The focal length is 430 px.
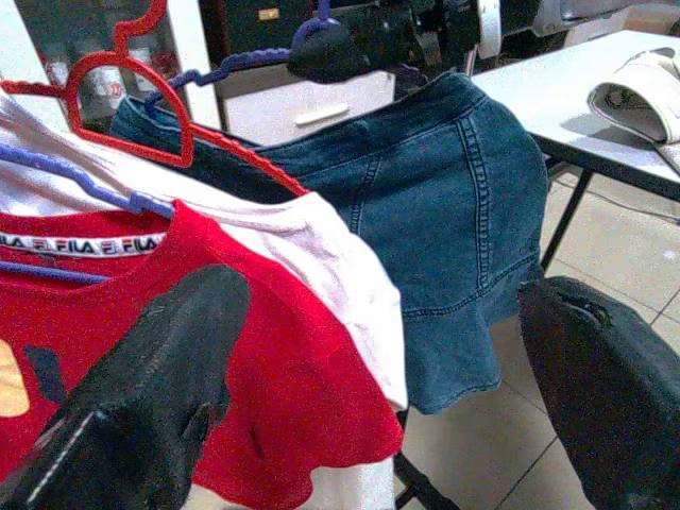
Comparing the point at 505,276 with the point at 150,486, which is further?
the point at 505,276

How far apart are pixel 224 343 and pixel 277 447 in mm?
251

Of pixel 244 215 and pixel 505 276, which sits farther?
pixel 505 276

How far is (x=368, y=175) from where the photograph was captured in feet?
1.087

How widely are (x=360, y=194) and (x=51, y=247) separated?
20.8cm

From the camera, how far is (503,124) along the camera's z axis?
32.5 centimetres

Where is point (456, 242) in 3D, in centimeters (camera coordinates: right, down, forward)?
(9.8, -1.0, 38.0)

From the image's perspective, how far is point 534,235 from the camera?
400 millimetres

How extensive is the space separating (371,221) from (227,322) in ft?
0.905

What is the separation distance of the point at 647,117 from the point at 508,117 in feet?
0.846

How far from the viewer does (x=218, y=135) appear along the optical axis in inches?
9.77

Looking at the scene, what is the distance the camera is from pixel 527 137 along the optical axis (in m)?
0.334

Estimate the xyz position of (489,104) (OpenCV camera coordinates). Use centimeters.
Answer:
(10.5, -11.0, 31.6)

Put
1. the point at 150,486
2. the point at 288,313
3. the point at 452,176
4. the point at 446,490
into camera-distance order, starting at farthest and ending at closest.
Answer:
the point at 446,490, the point at 452,176, the point at 288,313, the point at 150,486

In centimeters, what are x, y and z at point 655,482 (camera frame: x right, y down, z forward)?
(4.3, 3.2, 6.0)

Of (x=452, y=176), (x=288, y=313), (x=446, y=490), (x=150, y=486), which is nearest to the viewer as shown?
(x=150, y=486)

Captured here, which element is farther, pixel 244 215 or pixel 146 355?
pixel 244 215

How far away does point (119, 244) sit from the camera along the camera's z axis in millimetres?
222

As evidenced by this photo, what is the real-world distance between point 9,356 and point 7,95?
0.518 feet

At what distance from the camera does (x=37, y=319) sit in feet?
0.809

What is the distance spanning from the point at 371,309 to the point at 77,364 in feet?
0.618

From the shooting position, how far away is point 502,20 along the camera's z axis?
0.268m

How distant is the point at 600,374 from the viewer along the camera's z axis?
72mm
